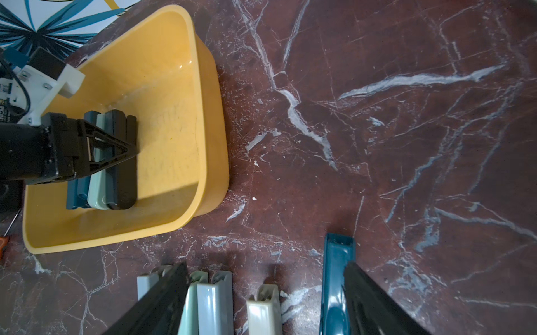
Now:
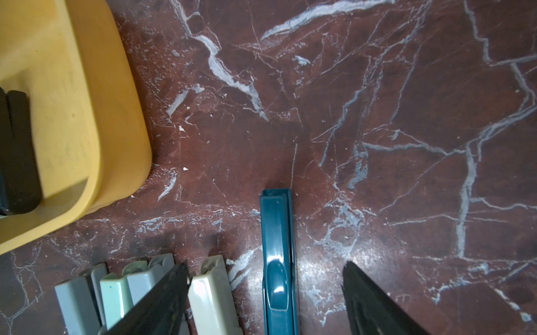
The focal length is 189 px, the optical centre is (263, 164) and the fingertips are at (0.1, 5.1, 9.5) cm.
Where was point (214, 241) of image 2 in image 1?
[271, 270]
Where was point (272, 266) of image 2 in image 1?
[334, 312]
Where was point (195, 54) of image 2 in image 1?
[276, 104]
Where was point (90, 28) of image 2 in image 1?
[207, 83]
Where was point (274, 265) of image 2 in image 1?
[335, 312]
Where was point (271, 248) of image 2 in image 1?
[335, 294]
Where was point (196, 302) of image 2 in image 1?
[255, 327]
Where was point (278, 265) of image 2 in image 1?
[341, 313]
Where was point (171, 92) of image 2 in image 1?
[251, 132]
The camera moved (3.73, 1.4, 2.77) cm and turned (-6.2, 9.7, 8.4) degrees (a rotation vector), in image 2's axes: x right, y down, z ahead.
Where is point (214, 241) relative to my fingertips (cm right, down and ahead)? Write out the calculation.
Match in image 1: (271, 270)
Lens distortion: small
Corrected for the turn = (271, 270) rotated by (6.2, -9.7, -8.4) degrees = (253, 245)
Shift in x = 253 − 214 = 39 px
Pixels from centre = 253 − 263 = -10 px
Depth = (focal length × move right − pixels from centre × move ahead) ÷ shift = (189 × 3.73 − (-10) × 2.77) ÷ 39 = (704.97 − (-27.7)) ÷ 39 = 732.67 ÷ 39 = 18.8 cm
Right of the camera ≈ -4.9 cm
Down from the camera ≈ 7.1 cm
From the fingertips = (right, down, depth) − fingertips = (-4.9, 7.1, 18.8) − (0.1, 5.1, 9.5) = (-5.0, 2.0, 9.3) cm
Between the fingers? no
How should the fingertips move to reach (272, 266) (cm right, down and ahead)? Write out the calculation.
Match in image 1: (334, 312)
Lens distortion: small
Corrected for the turn = (334, 312) rotated by (6.2, -9.7, -8.4) degrees = (313, 267)
Shift in x = 313 − 272 = 41 px
Pixels from centre = 313 − 263 = 50 px
Depth = (focal length × move right − pixels from centre × move ahead) ÷ shift = (189 × 3.73 − 50 × 2.77) ÷ 41 = (704.97 − 138.5) ÷ 41 = 566.47 ÷ 41 = 13.8 cm
Right of the camera ≈ 0.7 cm
Down from the camera ≈ 6.9 cm
From the fingertips = (right, down, depth) − fingertips = (0.7, 6.9, 13.8) − (0.1, 5.1, 9.5) = (0.6, 1.8, 4.3) cm
Between the fingers? no
